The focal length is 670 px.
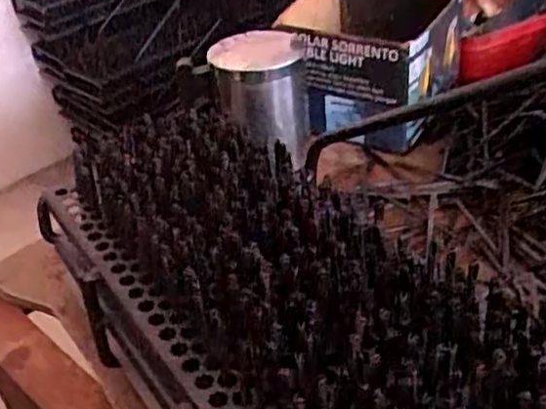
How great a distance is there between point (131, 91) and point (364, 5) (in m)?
0.758

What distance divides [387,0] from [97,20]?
2.941 ft

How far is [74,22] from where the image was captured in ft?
4.782

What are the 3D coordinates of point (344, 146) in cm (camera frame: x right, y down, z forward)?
(6.6, -5.4, 62.2)

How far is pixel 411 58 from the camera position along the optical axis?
54.2cm

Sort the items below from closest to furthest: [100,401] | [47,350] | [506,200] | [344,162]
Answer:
1. [100,401]
2. [47,350]
3. [506,200]
4. [344,162]

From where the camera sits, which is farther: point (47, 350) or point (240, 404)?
point (47, 350)

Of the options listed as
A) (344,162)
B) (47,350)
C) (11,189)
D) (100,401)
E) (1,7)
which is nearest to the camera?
(100,401)

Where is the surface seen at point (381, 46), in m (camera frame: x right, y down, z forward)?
(0.089, -0.130, 0.553)

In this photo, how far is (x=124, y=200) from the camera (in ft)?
1.170

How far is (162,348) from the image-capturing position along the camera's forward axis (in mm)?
309

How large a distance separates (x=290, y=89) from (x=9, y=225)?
1189 mm

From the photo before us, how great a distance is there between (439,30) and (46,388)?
1.397 feet

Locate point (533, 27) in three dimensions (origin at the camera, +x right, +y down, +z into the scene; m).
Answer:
(0.256, -0.174, 0.667)

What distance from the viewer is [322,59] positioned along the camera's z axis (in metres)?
0.593

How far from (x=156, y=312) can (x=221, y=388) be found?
57 mm

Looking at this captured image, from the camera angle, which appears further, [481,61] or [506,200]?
[481,61]

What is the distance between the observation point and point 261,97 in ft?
1.795

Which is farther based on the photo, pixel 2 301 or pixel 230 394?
pixel 2 301

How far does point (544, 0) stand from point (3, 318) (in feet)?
2.262

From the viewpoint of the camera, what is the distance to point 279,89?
543 mm

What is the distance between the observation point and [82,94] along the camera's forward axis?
1.503 m

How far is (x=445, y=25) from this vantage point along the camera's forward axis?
58.6 cm
